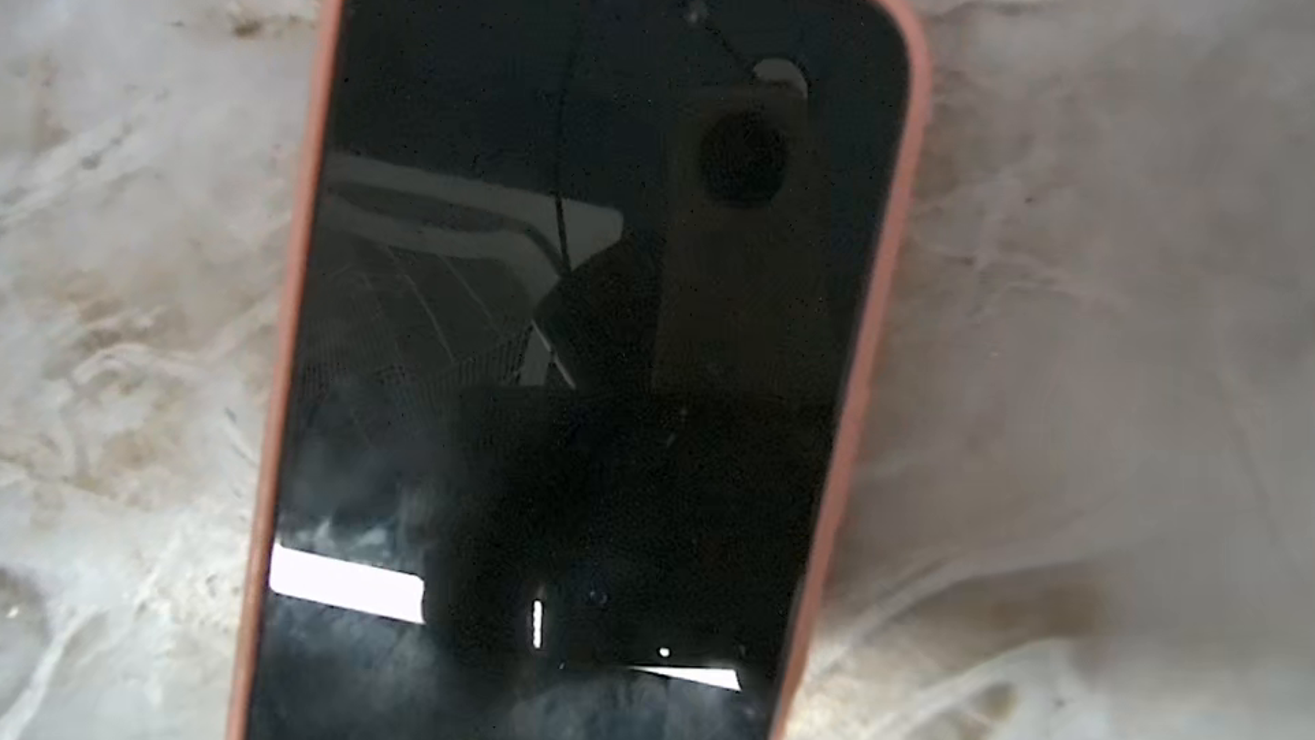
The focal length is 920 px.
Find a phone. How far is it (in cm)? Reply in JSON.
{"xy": [621, 99], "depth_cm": 11.3}
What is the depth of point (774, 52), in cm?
11.2
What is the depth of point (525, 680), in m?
0.12
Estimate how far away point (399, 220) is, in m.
0.12
